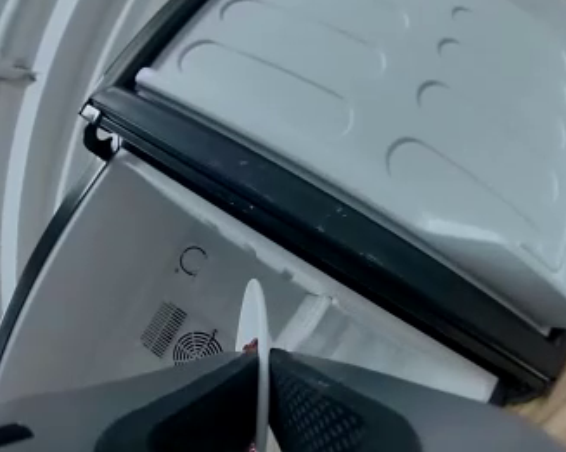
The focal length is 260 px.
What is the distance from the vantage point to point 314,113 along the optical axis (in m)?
0.175

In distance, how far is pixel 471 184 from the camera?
167 mm

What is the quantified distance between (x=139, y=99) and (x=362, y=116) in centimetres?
16.3

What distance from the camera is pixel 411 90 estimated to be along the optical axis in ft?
0.579

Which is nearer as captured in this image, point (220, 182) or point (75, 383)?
point (220, 182)

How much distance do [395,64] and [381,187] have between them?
0.357 ft

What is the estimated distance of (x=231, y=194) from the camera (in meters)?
0.166

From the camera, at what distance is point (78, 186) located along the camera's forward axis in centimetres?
21.2

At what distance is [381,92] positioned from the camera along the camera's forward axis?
0.580 ft

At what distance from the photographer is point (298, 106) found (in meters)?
0.176

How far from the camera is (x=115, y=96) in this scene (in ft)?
0.550

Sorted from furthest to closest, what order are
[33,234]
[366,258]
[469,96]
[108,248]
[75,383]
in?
[33,234], [75,383], [108,248], [469,96], [366,258]

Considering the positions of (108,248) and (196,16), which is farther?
(108,248)

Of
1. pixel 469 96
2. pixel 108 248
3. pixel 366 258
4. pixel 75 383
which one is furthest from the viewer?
pixel 75 383

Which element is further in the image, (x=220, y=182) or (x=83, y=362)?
(x=83, y=362)

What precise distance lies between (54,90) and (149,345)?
0.958 meters

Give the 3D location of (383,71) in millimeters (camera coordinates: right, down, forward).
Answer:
(78, -118, 179)

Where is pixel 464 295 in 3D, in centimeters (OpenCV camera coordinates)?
(11.7, 4.4, 14.8)

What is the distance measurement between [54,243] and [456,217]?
340 millimetres

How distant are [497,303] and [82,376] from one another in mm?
527

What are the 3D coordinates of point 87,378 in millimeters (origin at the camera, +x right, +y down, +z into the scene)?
(-321, 256, 333)

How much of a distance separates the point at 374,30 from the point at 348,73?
0.184ft

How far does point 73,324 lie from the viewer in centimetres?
25.4
